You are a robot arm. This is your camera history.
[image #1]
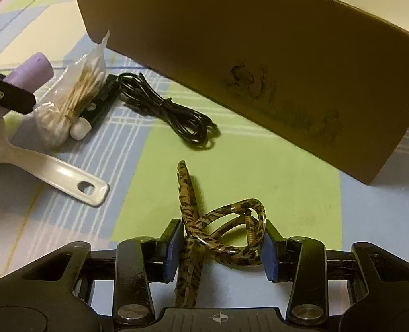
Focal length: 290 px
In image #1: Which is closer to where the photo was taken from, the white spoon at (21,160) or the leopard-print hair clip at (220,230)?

The leopard-print hair clip is the nearer one.

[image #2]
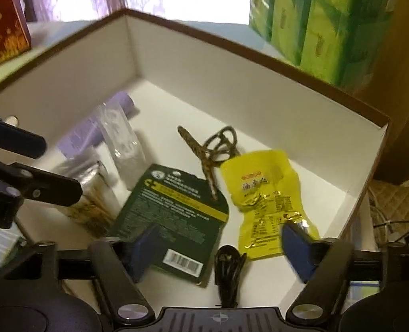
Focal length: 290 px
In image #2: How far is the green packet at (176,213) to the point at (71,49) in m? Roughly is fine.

Best guess: 0.23 m.

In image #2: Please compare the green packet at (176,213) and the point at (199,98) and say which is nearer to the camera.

the green packet at (176,213)

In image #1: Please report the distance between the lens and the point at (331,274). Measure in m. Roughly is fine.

Depth: 0.09 m.

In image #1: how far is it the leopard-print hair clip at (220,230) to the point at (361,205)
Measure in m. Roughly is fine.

It comes to 0.10 m.

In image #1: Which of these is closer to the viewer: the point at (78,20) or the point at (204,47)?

The point at (204,47) is nearer.

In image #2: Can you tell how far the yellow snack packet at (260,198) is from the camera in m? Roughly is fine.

Its depth is about 0.28 m.

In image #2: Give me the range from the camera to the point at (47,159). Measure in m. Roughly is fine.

It's 0.34 m away.

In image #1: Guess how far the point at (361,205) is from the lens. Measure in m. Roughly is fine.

Roughly 0.18 m from the viewpoint.

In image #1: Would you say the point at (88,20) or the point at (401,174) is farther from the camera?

The point at (88,20) is the farther one.

